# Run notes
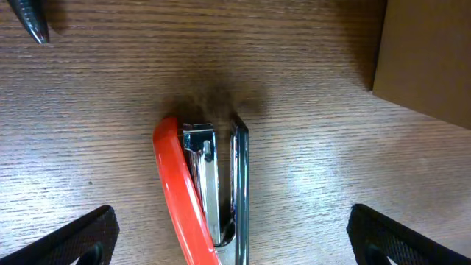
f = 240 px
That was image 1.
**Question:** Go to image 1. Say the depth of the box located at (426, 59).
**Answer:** 9.3 centimeters

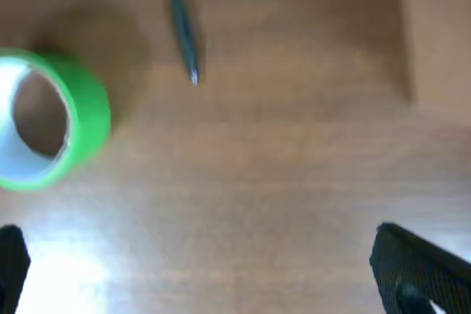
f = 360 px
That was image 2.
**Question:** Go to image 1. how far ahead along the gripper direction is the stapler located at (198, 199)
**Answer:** 1.7 centimeters

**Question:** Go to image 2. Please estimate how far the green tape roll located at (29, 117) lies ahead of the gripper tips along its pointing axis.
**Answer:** 17.6 centimeters

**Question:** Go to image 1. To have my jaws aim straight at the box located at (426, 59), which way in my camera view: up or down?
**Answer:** Up

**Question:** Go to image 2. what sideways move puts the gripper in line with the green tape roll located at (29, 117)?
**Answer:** Left by 13.5 centimeters

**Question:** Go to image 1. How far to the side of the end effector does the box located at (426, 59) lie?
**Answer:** Right by 7.6 centimeters

